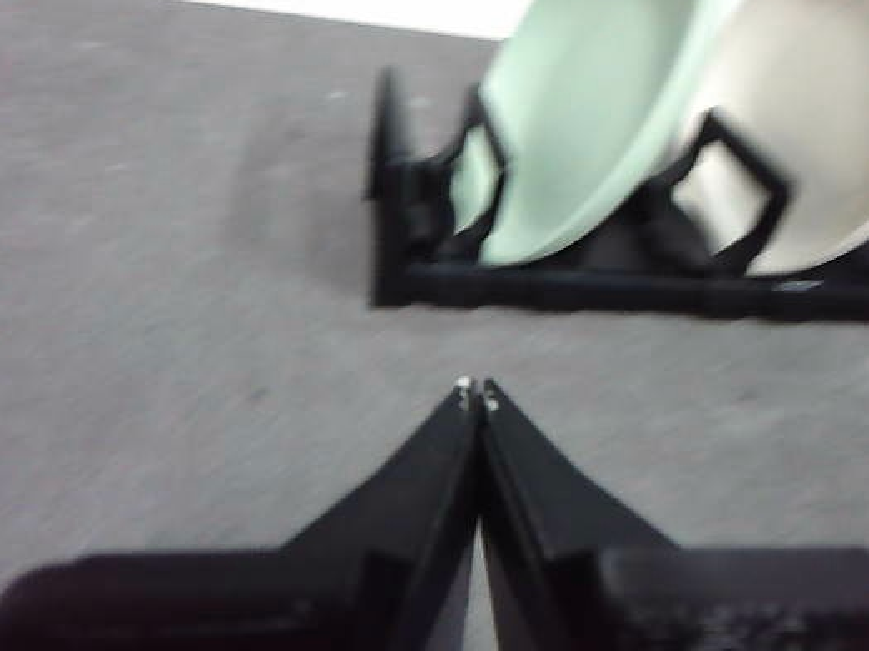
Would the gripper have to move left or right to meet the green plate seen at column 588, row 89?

right

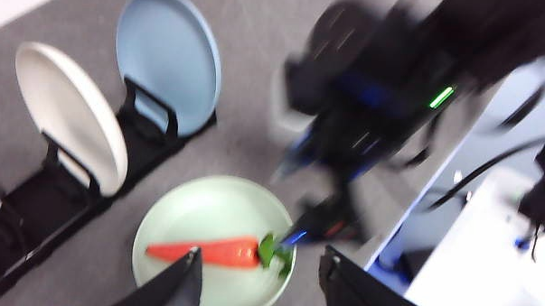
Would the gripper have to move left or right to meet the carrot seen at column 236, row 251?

left

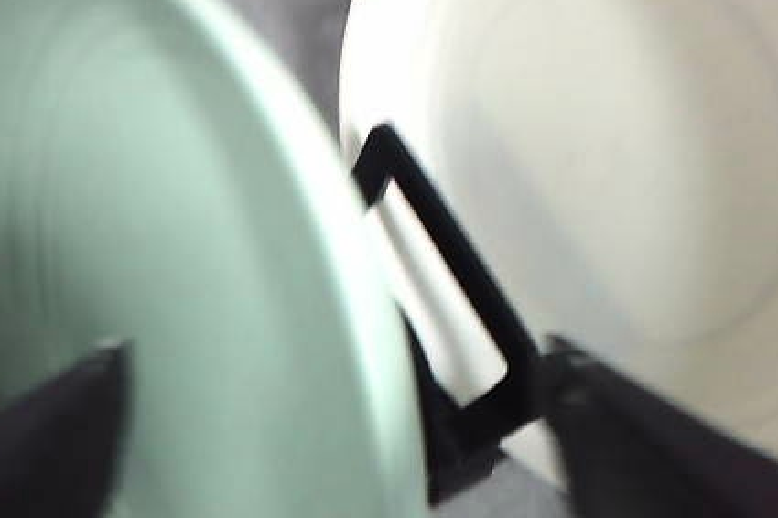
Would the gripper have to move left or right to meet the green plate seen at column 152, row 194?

left

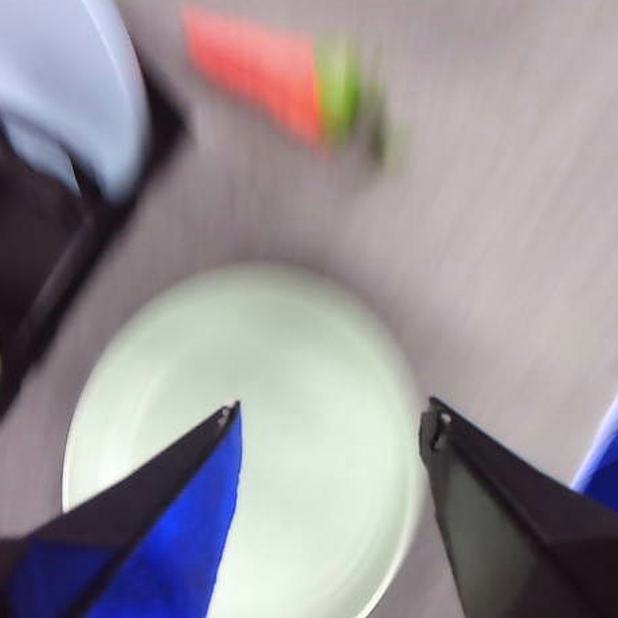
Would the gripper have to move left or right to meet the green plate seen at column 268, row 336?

left

